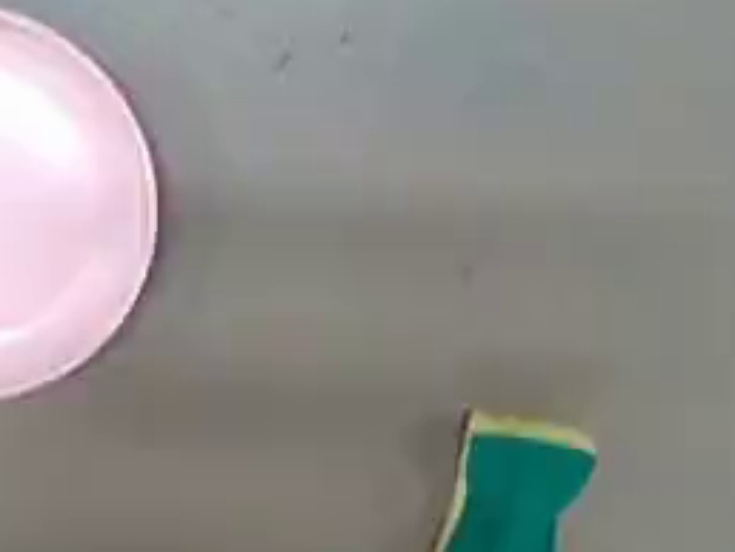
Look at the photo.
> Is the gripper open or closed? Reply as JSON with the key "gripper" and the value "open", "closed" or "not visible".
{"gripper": "not visible"}
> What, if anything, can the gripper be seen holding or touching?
Nothing that can be seen
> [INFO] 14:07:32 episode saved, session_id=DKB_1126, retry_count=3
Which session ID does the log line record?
DKB_1126
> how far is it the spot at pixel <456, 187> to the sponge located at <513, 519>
7.1 inches.
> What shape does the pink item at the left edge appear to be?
Round, partly cut off
